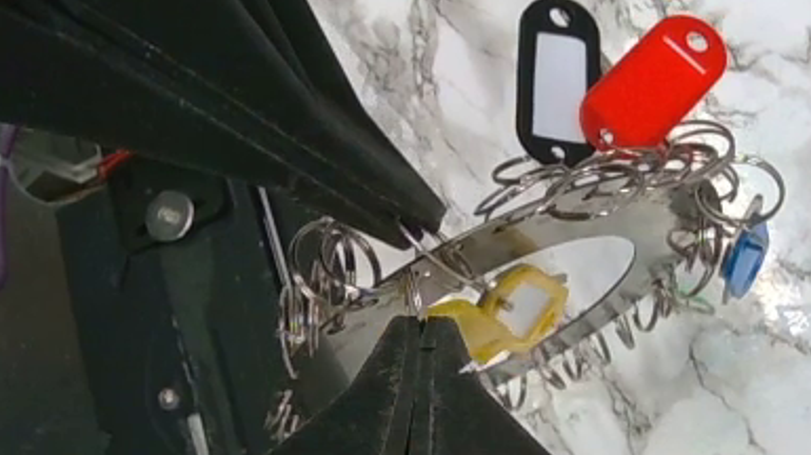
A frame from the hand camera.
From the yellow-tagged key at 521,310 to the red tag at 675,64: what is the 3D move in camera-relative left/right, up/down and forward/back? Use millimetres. Right: 41 mm, then up: 62 mm, then forward: 16 mm
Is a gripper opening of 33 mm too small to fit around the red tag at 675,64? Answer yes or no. No
